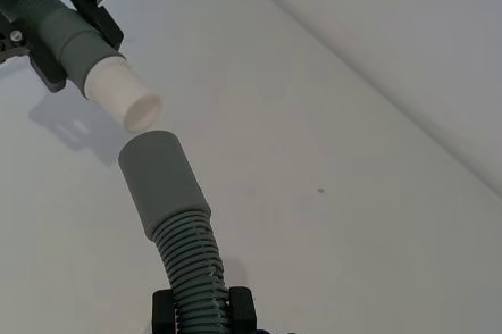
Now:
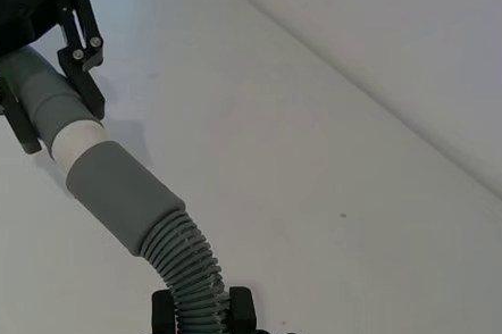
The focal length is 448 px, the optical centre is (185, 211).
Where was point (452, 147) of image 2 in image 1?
[438, 130]
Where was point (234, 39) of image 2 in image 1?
[222, 9]
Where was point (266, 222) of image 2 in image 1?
[248, 198]
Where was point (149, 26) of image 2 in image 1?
out of view
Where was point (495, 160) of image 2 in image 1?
[480, 145]
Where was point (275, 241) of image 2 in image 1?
[256, 218]
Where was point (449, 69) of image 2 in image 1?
[440, 50]
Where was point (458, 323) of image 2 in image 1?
[436, 306]
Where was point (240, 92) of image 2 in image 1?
[226, 64]
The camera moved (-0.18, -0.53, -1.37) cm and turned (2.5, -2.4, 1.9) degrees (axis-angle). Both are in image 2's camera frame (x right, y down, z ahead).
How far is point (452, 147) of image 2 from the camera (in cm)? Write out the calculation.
In image 1: (438, 130)
Lens distortion: small
Corrected for the turn = (438, 130) rotated by (-2.5, 2.4, -1.9) degrees = (459, 140)
Disparity in x = 459 − 452 = 7 px, too small to triangulate
Depth ≈ 44.1 cm
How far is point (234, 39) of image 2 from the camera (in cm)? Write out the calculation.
In image 1: (222, 9)
Lens distortion: small
Corrected for the turn = (222, 9) rotated by (-2.5, 2.4, -1.9) degrees = (234, 30)
Disparity in y = 30 − 39 = -9 px, too small to triangulate
Depth ≈ 51.6 cm
